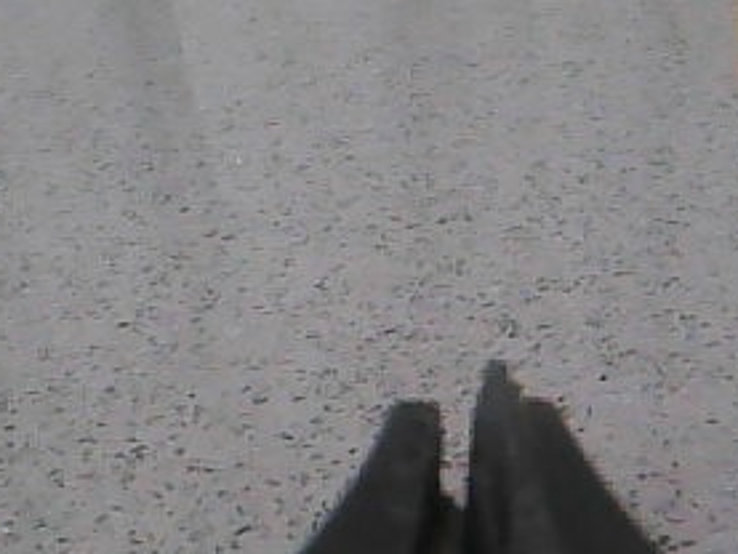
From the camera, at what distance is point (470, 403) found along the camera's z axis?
0.905 ft

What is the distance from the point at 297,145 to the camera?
0.421m

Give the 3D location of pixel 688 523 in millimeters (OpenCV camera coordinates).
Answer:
(57, 44, 232)

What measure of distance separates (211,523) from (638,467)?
3.20 inches

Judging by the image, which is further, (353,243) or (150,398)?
(353,243)

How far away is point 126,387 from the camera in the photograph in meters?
0.301

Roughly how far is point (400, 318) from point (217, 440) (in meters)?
0.057

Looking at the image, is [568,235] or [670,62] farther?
[670,62]

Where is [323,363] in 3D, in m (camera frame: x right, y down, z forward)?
(-0.010, 0.019, 0.298)

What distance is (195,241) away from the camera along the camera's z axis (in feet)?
1.203

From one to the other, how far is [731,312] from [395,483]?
0.208m

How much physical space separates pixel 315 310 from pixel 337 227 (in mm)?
46

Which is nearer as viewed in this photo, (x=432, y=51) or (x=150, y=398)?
(x=150, y=398)

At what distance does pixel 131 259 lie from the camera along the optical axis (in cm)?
36.2

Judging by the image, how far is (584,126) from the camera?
16.02 inches

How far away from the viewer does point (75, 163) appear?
43.1cm

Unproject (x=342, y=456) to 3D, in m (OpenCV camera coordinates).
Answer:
(-0.005, 0.036, 0.265)

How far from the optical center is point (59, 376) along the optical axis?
12.20 inches

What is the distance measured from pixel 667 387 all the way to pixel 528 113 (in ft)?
0.559

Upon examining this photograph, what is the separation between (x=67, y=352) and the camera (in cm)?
32.0

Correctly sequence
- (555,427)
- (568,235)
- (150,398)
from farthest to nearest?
(568,235) → (150,398) → (555,427)

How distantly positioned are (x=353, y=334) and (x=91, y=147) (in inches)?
6.75

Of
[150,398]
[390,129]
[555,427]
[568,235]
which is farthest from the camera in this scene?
[390,129]
